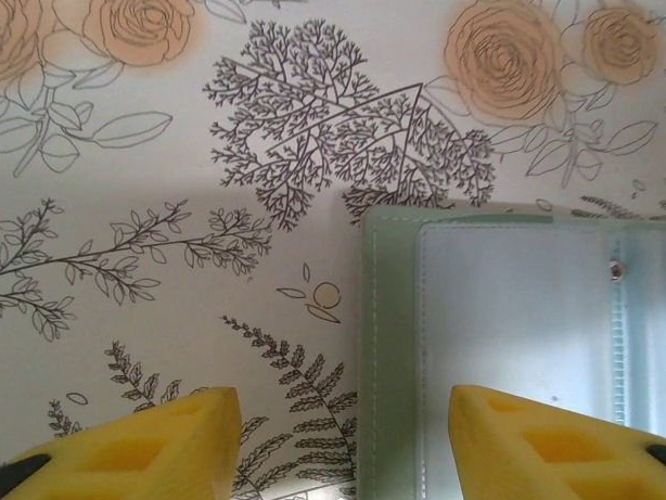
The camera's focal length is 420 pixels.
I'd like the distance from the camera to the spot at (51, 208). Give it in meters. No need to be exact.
I'd say 0.11 m.
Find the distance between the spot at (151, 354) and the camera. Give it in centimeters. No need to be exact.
Approximately 11 cm.
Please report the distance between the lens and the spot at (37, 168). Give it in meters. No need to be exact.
Depth: 0.11 m.
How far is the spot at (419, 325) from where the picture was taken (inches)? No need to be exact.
5 in.
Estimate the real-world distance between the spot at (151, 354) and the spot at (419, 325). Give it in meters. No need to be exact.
Just about 0.07 m.
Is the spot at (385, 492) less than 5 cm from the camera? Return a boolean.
false
